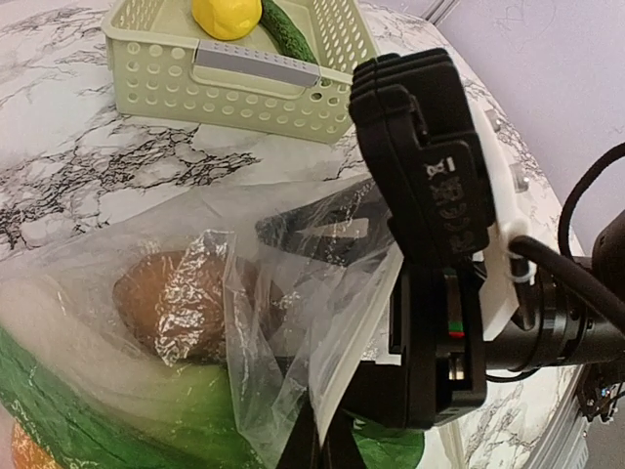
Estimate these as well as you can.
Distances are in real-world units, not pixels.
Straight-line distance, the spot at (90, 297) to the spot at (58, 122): 15 cm.
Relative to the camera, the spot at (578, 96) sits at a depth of 45 cm.
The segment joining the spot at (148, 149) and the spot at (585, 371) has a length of 60 cm.
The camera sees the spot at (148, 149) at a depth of 21 cm.
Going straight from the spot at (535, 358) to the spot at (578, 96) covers 62 cm.
